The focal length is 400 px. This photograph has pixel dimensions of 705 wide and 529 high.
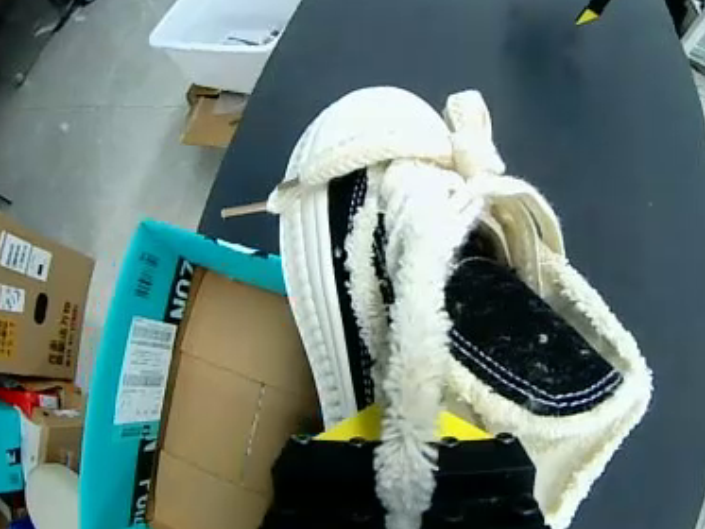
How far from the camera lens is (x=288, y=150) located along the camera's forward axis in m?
0.49

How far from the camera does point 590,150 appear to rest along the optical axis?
0.43 metres

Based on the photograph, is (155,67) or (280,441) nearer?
(280,441)

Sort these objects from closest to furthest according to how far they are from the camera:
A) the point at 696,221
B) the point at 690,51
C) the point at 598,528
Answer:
the point at 598,528, the point at 696,221, the point at 690,51

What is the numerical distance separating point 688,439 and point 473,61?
1.921 feet

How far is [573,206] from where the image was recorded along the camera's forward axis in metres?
0.42

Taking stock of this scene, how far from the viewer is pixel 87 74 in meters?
1.71

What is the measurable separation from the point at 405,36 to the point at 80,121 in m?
1.87

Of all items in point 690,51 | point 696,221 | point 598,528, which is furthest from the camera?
point 690,51

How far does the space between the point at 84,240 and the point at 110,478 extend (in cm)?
143.5

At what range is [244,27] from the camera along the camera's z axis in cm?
102.9

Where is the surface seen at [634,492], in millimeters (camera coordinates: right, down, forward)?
(314, 272, 321)

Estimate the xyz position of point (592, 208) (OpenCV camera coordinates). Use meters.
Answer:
(0.286, -0.067, 0.414)

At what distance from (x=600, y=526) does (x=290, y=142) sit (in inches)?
23.78

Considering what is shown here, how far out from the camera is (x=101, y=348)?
29.6 centimetres

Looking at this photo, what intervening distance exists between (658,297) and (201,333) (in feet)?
1.78

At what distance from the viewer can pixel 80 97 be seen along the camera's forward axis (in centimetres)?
165.8

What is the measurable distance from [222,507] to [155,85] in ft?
5.82

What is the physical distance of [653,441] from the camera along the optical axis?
0.33 m

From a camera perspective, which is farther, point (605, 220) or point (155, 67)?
point (155, 67)

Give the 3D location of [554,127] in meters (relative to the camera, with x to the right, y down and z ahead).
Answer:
(0.258, -0.179, 0.448)

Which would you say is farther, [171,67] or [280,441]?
[171,67]

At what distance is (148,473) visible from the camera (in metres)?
0.37
